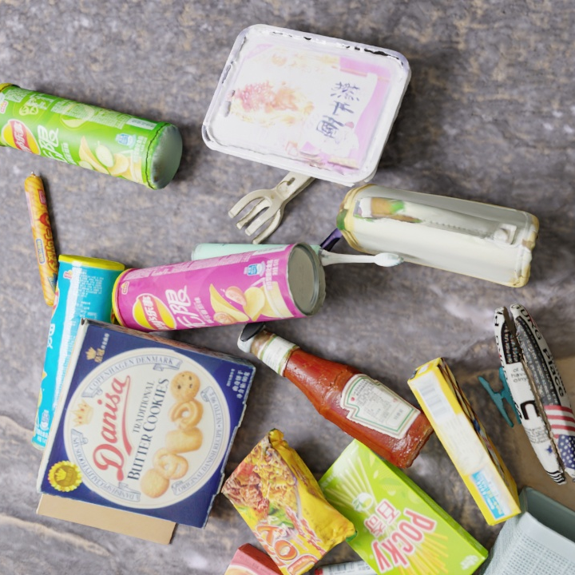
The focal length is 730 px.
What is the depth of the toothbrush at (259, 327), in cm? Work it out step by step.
Edge pixels: (341, 232), (241, 340)
Actual size across the view: about 14.6 cm
Size in the image = sqrt((341 - 241)^2 + (340 - 232)^2) = 147 px
Depth = focal length * actual size / size in the image = 730 * 14.6 / 147 = 72.5 cm
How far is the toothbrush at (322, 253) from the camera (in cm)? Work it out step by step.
Edge pixels: (193, 251), (403, 259)
Actual size across the view: about 20.5 cm
Size in the image = sqrt((403 - 193)^2 + (259 - 251)^2) = 210 px
Depth = focal length * actual size / size in the image = 730 * 20.5 / 210 = 71.3 cm
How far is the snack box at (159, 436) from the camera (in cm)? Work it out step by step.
Edge pixels: (57, 405), (230, 450)
Actual size across the view: about 18.2 cm
Size in the image = sqrt((230 - 57)^2 + (450 - 405)^2) = 179 px
Depth = focal length * actual size / size in the image = 730 * 18.2 / 179 = 74.2 cm
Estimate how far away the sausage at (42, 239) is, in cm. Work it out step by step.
Edge pixels: (31, 173), (53, 304)
Actual size across the view: about 15.4 cm
Size in the image = sqrt((53 - 31)^2 + (304 - 173)^2) = 133 px
Depth = focal length * actual size / size in the image = 730 * 15.4 / 133 = 84.5 cm
